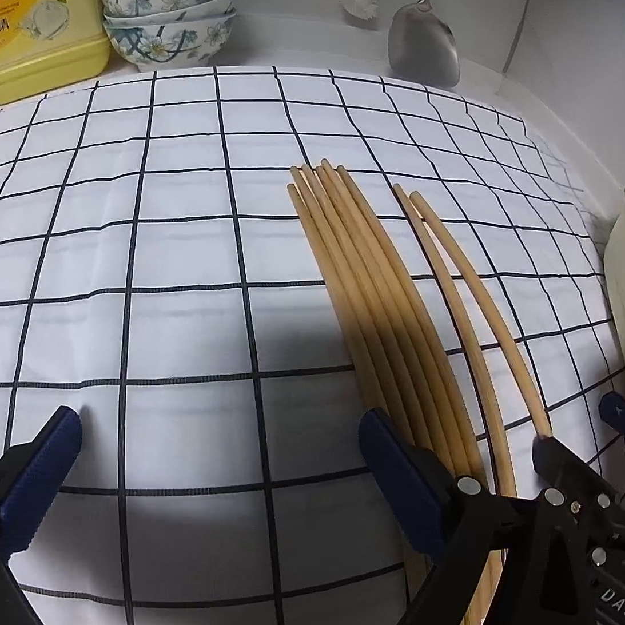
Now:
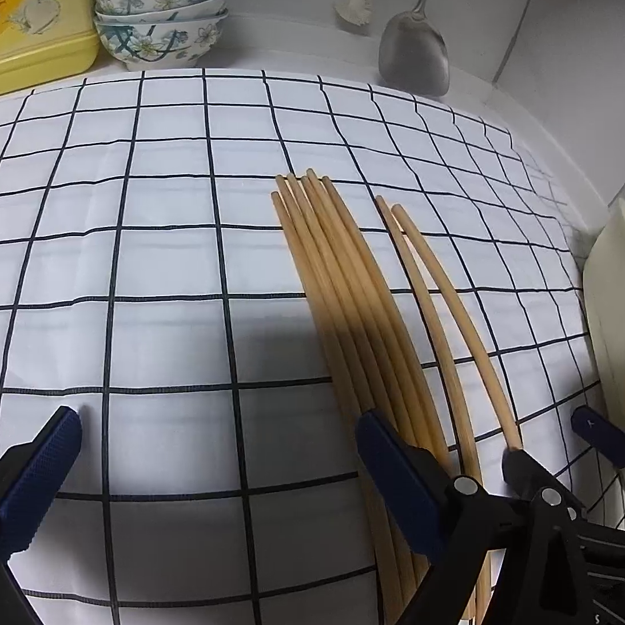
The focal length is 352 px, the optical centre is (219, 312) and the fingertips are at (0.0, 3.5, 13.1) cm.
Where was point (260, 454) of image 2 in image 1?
[283, 445]
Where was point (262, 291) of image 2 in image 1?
[280, 279]
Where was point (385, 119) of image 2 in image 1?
[398, 110]
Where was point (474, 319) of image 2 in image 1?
[499, 305]
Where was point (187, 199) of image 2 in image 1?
[203, 191]
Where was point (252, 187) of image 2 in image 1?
[267, 179]
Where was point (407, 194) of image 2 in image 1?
[425, 182]
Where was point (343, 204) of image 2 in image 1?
[360, 193]
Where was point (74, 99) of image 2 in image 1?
[87, 101]
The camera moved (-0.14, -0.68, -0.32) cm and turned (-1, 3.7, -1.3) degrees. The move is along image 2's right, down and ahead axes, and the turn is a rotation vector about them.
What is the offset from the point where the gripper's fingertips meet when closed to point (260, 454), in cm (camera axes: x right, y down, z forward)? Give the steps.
Same point in image 1: (283, 445)
Lens distortion: small
Corrected for the turn = (283, 445) rotated by (1, -3.7, 1.3) degrees = (257, 438)
Parallax in y = 438 − 454 = -16 px
Pixels from centre = 438 − 312 = 126 px
Depth = (focal length × move down − pixels from centre × move ahead) ÷ parallax = (352 × (-0.68) − 126 × (-0.32)) ÷ (-16) = (-239.36 − (-40.32)) ÷ (-16) = -199.04 ÷ (-16) = 12.4 cm
Right of the camera ≈ 1.5 cm
Down from the camera ≈ 5.3 cm
Offset = (right, down, depth) − fingertips = (1.5, 5.3, 12.4) − (0.0, 3.5, 13.1) = (1.5, 1.8, -0.7) cm
Would the fingertips close on that exact spot? maybe
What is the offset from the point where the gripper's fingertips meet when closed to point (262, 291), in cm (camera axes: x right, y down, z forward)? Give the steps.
Same point in image 1: (280, 279)
Lens distortion: small
Corrected for the turn = (280, 279) rotated by (1, -3.7, 1.3) degrees = (258, 274)
Parallax in y = 274 − 291 = -17 px
Pixels from centre = 274 − 312 = -38 px
Depth = (focal length × move down − pixels from centre × move ahead) ÷ parallax = (352 × (-0.68) − (-38) × (-0.32)) ÷ (-17) = (-239.36 − 12.16) ÷ (-17) = -251.52 ÷ (-17) = 14.8 cm
Right of the camera = (x − centre x) × depth ÷ focal length = (262 − 219) × 14.8 ÷ 352 = 1.8 cm
Down from the camera = (y − centre y) × depth ÷ focal length = (291 − 312) × 14.8 ÷ 352 = -0.9 cm
Offset = (right, down, depth) − fingertips = (1.8, -0.9, 14.8) − (0.0, 3.5, 13.1) = (1.8, -4.4, 1.7) cm
Would the fingertips close on that exact spot? no
